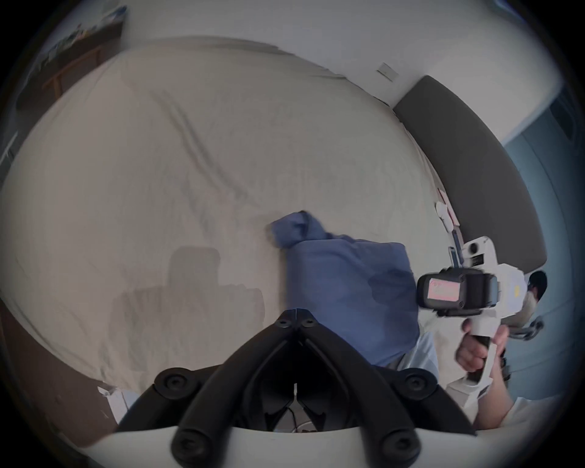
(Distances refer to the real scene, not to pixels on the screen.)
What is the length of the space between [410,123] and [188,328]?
1.60 metres

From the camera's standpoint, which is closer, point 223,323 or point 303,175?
point 223,323

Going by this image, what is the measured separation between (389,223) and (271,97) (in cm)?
41.0

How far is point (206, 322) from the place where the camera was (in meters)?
0.14

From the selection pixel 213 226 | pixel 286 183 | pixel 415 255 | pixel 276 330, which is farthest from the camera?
pixel 415 255

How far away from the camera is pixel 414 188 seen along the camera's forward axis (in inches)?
19.42

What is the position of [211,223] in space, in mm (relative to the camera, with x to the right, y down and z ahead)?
(-92, -12, 182)

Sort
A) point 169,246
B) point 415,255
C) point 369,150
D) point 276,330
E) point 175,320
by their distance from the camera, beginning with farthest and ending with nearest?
point 369,150
point 415,255
point 169,246
point 175,320
point 276,330

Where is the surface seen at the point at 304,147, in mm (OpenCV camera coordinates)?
(22, -168, 305)

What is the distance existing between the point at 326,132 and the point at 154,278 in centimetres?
43.2

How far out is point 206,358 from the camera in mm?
128

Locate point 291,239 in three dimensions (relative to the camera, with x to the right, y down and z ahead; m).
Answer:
(-0.002, 0.005, 0.204)

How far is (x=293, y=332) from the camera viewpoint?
8.0 centimetres

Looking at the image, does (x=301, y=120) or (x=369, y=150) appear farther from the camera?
(x=369, y=150)

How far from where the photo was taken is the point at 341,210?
280 millimetres

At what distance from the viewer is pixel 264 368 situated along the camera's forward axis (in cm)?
5.7

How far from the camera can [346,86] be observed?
2.476ft

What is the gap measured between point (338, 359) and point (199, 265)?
0.514ft

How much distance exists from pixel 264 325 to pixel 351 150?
0.41 m

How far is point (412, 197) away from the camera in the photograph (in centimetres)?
44.9

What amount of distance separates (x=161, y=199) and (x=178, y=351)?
0.550 ft

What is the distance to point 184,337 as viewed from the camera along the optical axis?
12.8 cm

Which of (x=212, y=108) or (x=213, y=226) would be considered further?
(x=212, y=108)
